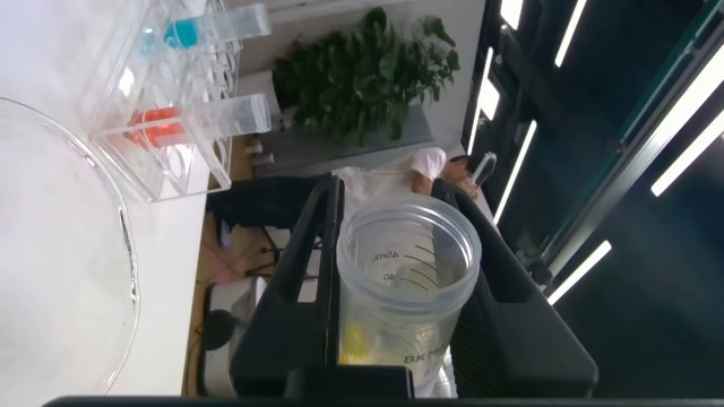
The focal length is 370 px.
The surface at (668, 190) — depth in meters? Number only.
3.12
Looking at this photo, is the surface at (585, 184) or the surface at (705, 200) farther from where the picture was taken?
surface at (585, 184)
Estimate how far from the lens the surface at (214, 362) is. (in meters) Number only.
1.73
